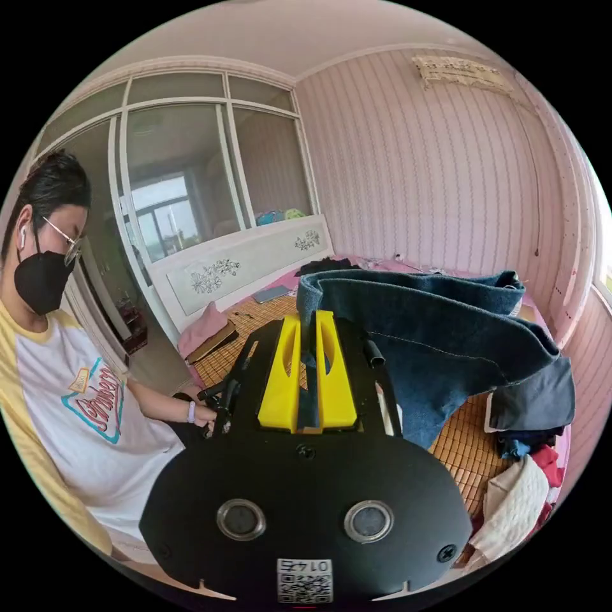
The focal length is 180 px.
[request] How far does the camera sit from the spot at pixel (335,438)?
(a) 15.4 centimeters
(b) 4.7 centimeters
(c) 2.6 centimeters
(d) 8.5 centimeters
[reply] (b) 4.7 centimeters
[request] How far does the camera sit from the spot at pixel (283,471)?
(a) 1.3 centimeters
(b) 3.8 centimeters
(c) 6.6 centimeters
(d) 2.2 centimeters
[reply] (b) 3.8 centimeters
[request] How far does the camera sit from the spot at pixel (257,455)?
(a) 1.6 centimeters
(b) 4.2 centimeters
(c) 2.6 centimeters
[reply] (b) 4.2 centimeters
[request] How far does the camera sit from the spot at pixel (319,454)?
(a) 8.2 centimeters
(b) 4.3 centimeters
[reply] (b) 4.3 centimeters
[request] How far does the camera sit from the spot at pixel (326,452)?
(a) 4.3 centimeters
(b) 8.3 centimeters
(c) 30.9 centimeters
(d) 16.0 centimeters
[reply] (a) 4.3 centimeters
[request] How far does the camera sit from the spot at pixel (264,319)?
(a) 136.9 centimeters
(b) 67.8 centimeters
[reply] (a) 136.9 centimeters
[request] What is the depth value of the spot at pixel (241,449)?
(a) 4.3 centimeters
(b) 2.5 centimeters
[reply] (a) 4.3 centimeters
